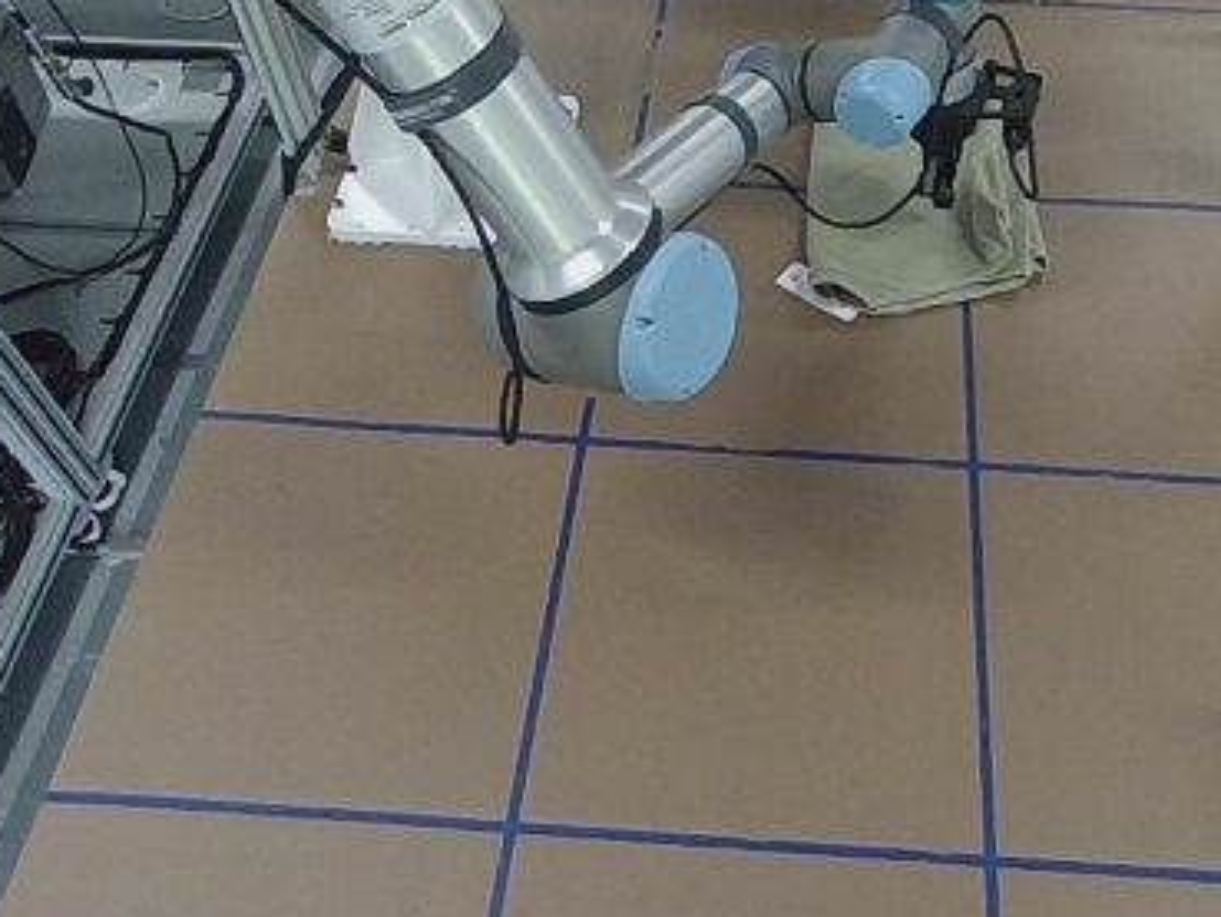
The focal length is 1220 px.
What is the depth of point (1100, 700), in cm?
109.1
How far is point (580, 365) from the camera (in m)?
0.854
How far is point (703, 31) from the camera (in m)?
1.655
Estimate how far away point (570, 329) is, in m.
0.821
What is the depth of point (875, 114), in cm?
107.1
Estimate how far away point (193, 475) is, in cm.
122.6
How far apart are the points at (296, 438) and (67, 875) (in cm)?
45.8
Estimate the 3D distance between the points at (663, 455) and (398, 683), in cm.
34.1
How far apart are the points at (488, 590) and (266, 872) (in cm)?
30.4
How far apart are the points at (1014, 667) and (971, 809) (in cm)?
14.4
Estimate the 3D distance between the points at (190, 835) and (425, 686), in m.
0.221
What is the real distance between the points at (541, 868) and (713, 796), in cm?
15.3
